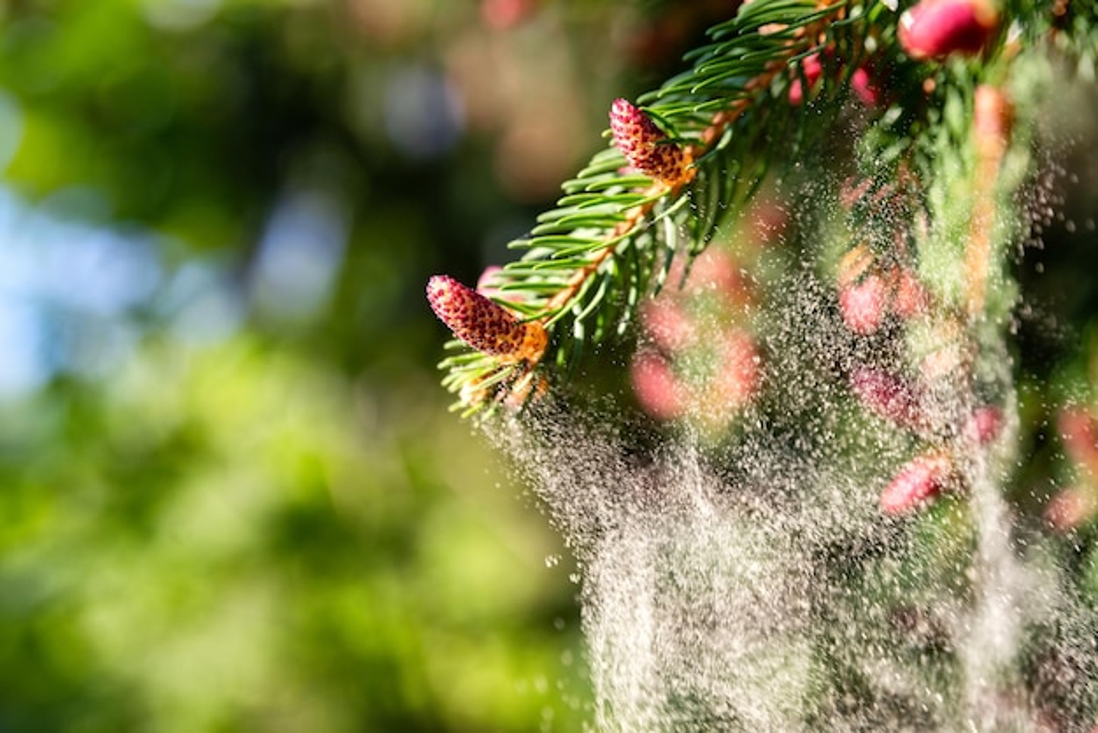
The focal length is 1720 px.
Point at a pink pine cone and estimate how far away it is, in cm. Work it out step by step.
Location: (484, 321)
Opposite edges: (427, 288), (541, 355)
Size in pixels = √((541 − 427)² + (355 − 288)²) = 132 px
Actual size ≈ 2.4 cm
Distance from the camera = focal length × actual size / size in pixels = 1720 × 2.4 / 132 = 31.3 cm
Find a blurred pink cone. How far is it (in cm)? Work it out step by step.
Location: (655, 386)
Opposite edges: (641, 351), (670, 418)
Size in pixels = √((670 − 641)² + (418 − 351)²) = 73 px
Actual size ≈ 1.7 cm
Distance from the camera = focal length × actual size / size in pixels = 1720 × 1.7 / 73 = 40.1 cm
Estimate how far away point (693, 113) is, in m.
0.322
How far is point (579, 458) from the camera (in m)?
0.400
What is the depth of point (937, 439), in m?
0.345
